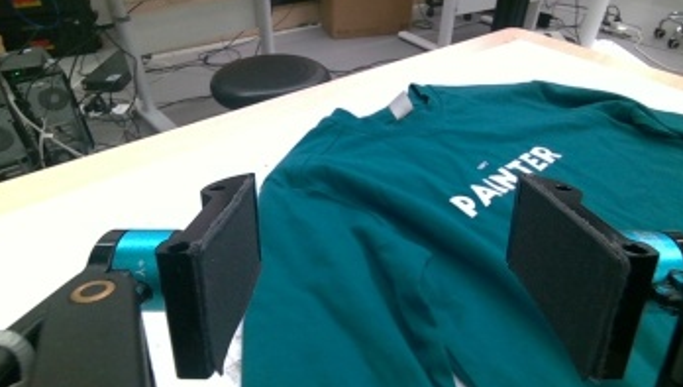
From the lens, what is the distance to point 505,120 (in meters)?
0.449

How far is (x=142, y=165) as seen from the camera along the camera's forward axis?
0.395 meters

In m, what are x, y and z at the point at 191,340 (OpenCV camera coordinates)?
(-0.027, 0.026, 0.076)

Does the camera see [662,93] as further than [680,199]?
Yes

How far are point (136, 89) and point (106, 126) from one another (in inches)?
9.18

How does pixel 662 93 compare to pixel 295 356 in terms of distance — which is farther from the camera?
pixel 662 93

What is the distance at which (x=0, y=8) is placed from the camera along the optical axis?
2.150 m

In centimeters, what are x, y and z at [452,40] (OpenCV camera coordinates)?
(65.4, -90.4, 251.0)

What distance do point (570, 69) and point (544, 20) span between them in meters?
2.647

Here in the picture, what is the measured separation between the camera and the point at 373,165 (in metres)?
0.370

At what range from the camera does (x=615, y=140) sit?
0.420 m

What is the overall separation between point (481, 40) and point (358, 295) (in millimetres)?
556

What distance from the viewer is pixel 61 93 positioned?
144.2 cm

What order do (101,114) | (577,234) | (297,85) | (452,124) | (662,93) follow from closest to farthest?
(577,234)
(452,124)
(662,93)
(297,85)
(101,114)

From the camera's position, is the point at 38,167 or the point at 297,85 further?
the point at 38,167

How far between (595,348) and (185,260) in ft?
0.248

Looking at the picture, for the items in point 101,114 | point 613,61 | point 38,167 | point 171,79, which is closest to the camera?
point 613,61

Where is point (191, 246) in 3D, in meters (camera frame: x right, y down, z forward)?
(-0.026, 0.009, 0.074)

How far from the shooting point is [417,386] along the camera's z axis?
8.86 inches

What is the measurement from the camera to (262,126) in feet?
1.487

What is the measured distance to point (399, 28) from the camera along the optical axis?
2.724 metres

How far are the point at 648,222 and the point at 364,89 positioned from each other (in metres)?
0.326

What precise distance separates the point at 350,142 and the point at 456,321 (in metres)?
0.205
